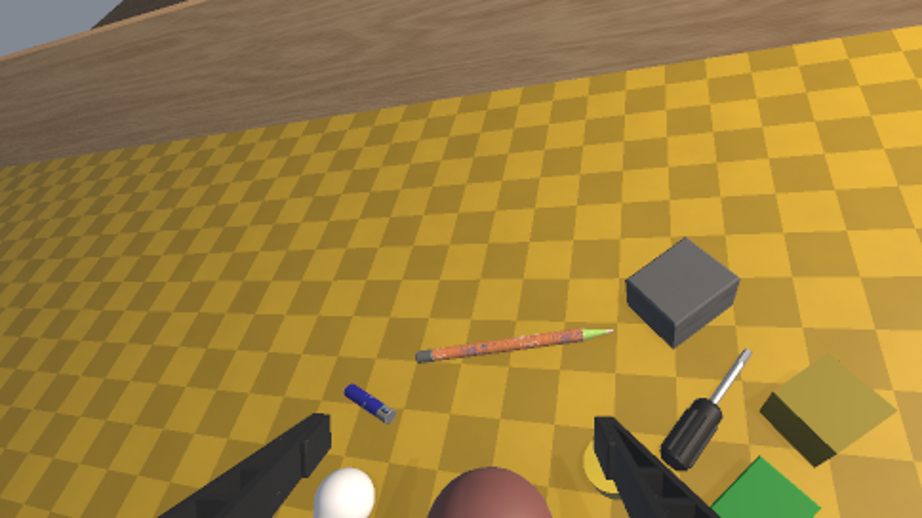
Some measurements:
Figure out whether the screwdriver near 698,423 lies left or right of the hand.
With respect to the fingers, the screwdriver near 698,423 is located on the right.
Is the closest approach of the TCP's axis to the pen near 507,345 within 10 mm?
No
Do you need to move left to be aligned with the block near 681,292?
No
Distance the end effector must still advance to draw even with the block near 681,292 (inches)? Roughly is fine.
The fingertips would draw even with the block near 681,292 after a forward move of 5 in.
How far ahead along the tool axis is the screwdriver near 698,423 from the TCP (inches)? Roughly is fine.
Looking down the gripper's axis, the fingertips are behind the screwdriver near 698,423 by 4 in.
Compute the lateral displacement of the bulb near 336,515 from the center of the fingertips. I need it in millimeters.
The lateral offset of the bulb near 336,515 from the gripper fingertips is 83 mm to the left.
